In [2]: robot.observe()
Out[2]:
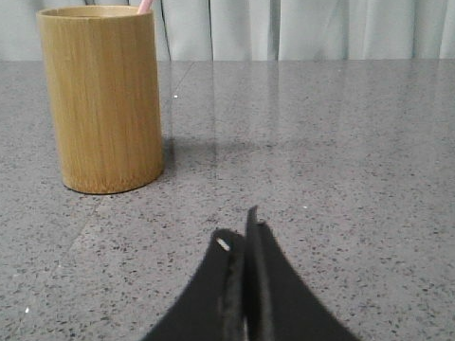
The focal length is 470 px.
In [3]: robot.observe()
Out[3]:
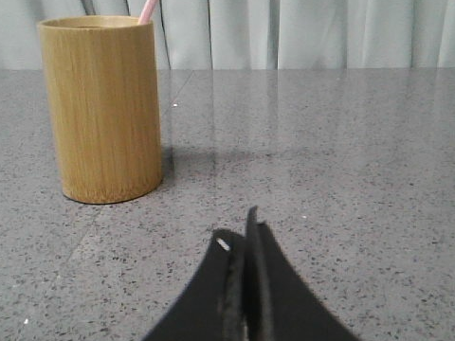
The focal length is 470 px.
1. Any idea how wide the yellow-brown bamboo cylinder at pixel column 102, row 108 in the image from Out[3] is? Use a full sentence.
A gripper closing on the yellow-brown bamboo cylinder at pixel column 102, row 108 in the image from Out[3] needs an opening of about 78 mm.
